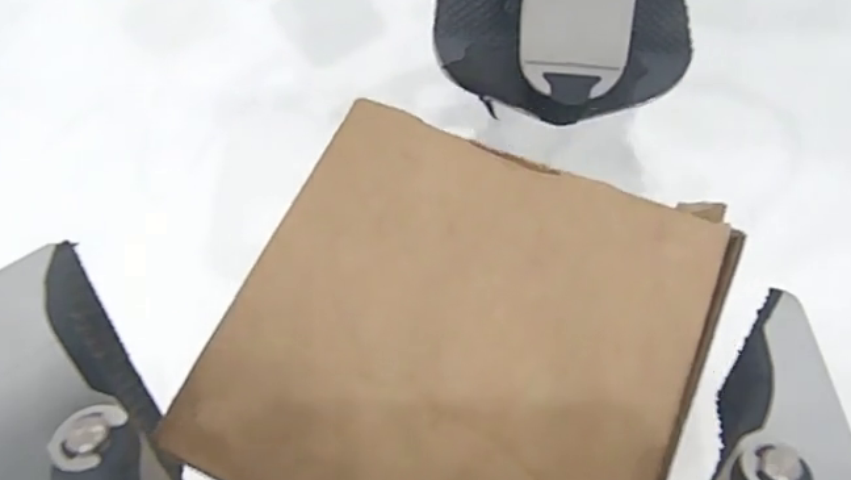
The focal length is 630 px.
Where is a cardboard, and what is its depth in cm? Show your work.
Location: (456, 363)
Edge pixels: (236, 298), (676, 439)
Span in pixels = √((676 − 236)² + (439 − 298)²) = 462 px
Physical span ≈ 7.9 cm
Depth = focal length × physical span ÷ span in pixels = 630 × 7.9 ÷ 462 = 10.8 cm
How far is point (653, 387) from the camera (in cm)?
10.3
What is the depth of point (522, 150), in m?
0.221
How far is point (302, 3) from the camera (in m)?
0.255
